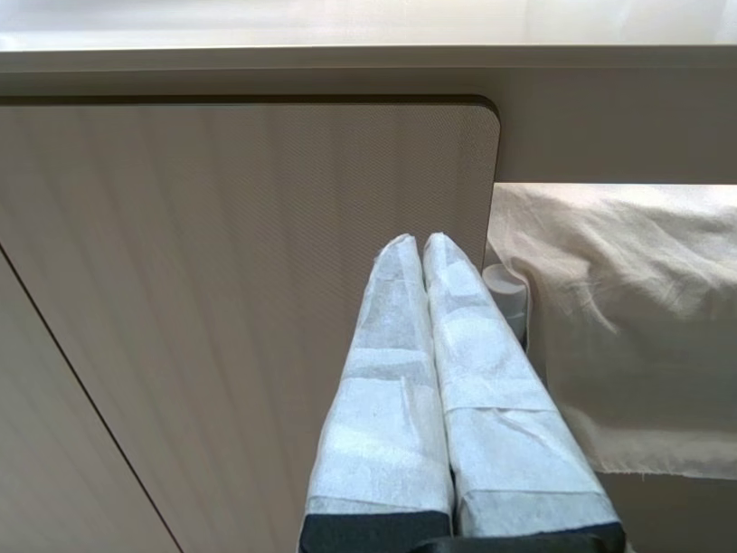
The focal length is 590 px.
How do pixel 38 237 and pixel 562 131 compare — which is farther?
pixel 38 237

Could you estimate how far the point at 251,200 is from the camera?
45.3 cm

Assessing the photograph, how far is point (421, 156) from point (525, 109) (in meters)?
0.077

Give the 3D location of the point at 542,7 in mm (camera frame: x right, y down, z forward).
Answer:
(124, -192, 423)

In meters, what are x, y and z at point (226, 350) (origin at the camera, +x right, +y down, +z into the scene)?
(-0.140, 0.073, 0.579)

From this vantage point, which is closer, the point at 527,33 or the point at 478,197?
the point at 527,33

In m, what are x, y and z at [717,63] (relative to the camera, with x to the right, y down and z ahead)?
(0.221, -0.134, 0.371)

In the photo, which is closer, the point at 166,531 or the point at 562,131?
the point at 562,131

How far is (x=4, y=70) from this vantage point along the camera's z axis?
39.7 cm

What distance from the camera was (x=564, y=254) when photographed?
0.697m

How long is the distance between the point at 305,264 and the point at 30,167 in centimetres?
22.1

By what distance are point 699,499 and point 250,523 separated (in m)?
0.608

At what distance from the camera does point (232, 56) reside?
0.383 meters

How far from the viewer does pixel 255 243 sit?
48.3 cm

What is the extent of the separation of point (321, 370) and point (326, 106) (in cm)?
28.3

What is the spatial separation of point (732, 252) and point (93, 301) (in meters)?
0.698

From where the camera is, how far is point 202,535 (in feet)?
2.894

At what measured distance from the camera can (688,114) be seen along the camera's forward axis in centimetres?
40.0

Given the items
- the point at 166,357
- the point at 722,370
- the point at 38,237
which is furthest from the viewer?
the point at 722,370

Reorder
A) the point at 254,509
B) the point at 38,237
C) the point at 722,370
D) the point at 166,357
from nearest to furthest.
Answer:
the point at 38,237 → the point at 166,357 → the point at 722,370 → the point at 254,509

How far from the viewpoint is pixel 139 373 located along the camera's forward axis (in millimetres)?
611

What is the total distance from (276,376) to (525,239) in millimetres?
342

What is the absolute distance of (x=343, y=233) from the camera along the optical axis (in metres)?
0.469
